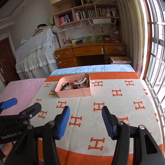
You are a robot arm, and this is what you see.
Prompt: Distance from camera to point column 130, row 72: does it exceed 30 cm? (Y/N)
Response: Y

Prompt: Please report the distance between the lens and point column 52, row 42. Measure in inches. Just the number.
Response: 49.7

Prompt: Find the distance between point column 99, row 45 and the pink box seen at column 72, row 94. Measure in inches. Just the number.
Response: 36.7

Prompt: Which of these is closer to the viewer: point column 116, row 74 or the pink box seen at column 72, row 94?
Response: pink box seen at column 72, row 94

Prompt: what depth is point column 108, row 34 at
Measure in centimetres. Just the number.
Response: 127.3

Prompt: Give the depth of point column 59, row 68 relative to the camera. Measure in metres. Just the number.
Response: 1.535

